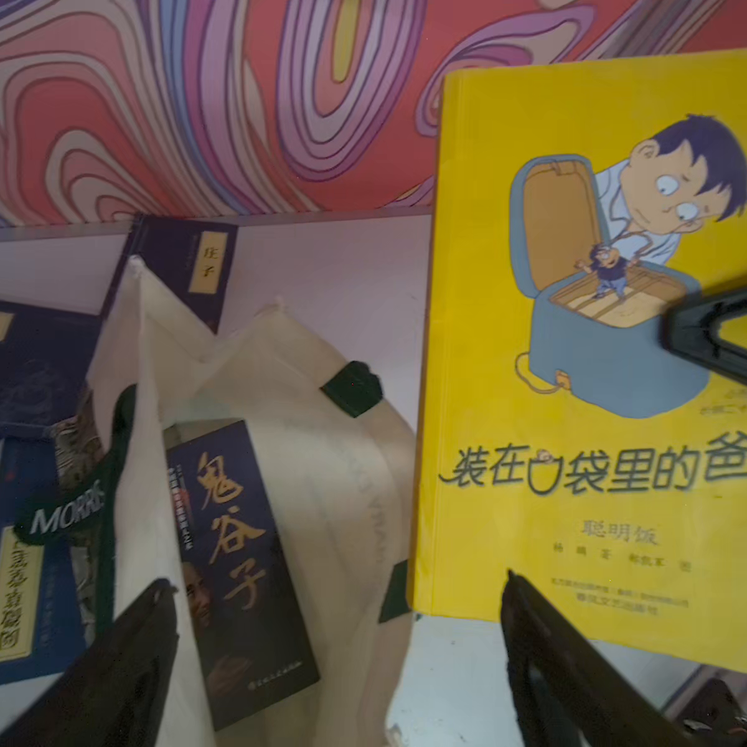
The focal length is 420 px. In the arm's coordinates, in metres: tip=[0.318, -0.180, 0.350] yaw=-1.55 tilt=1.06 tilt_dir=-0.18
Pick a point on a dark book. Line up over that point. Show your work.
Dark book: pixel (248, 624)
Where the gripper would land: (211, 635)
Gap right in the picture ≈ 0.027 m
Gap up in the picture ≈ 0.007 m
Picture right, in the arm's axes = (cos(yaw), sin(yaw)) = (cos(-1.55), sin(-1.55)) = (0.021, -1.000)
Picture up, in the arm's axes = (-sin(yaw), cos(yaw)) = (1.000, 0.021)
Move = gap right × picture right + gap up × picture up = 0.027 × (0.021, -1.000) + 0.007 × (1.000, 0.021) = (0.008, -0.027) m
New position = tip + move = (0.318, -0.180) + (0.008, -0.027) = (0.326, -0.207) m
Length of the move = √(0.008² + (-0.027)²) = 0.028 m
Lined up before moving (within 0.02 m)? 0.028 ≥ 0.02, so no
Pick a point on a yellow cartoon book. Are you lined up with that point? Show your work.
Yellow cartoon book: pixel (634, 182)
Where the gripper would land: (211, 635)
Gap right in the picture ≈ 0.109 m
Gap up in the picture ≈ 0.135 m
Picture right, in the arm's axes = (cos(yaw), sin(yaw)) = (cos(-1.55), sin(-1.55)) = (0.021, -1.000)
Picture up, in the arm's axes = (-sin(yaw), cos(yaw)) = (1.000, 0.021)
Move = gap right × picture right + gap up × picture up = 0.109 × (0.021, -1.000) + 0.135 × (1.000, 0.021) = (0.137, -0.106) m
New position = tip + move = (0.318, -0.180) + (0.137, -0.106) = (0.455, -0.286) m
Length of the move = √(0.137² + (-0.106)²) = 0.173 m
Lined up (within 0.02 m)? 0.173 ≥ 0.02, so no
